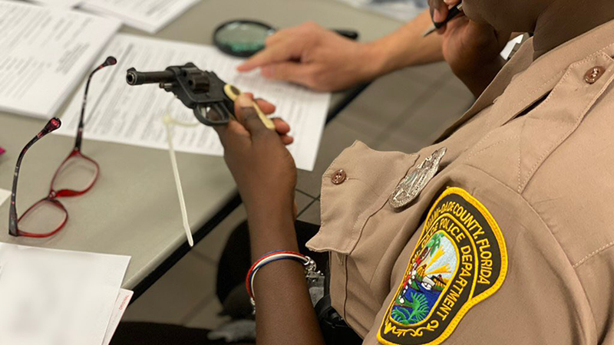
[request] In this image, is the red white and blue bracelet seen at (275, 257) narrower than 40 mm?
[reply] no
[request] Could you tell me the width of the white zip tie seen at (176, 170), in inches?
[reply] 0.2 in
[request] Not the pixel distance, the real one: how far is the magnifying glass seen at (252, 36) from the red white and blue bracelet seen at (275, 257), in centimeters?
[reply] 37.0 cm
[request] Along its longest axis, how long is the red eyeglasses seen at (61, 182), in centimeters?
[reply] 18.3 cm
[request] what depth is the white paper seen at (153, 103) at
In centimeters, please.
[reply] 109.3 cm
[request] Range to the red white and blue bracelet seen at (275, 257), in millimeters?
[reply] 933 mm
